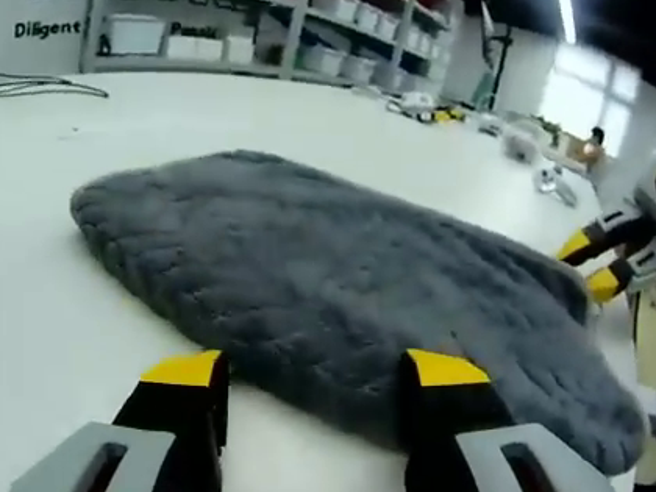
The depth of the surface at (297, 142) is 17 in.
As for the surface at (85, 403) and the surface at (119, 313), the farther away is the surface at (119, 313).
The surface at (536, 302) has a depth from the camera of 6 in.
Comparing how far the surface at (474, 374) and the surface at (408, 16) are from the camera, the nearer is the surface at (474, 374).
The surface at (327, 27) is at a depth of 119 in.
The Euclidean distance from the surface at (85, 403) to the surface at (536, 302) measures 9 in.
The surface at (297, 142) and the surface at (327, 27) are 134 in apart.
